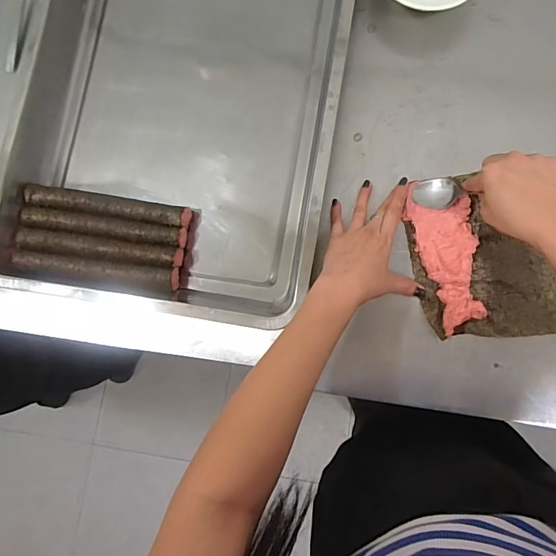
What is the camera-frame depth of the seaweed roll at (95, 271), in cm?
49.0
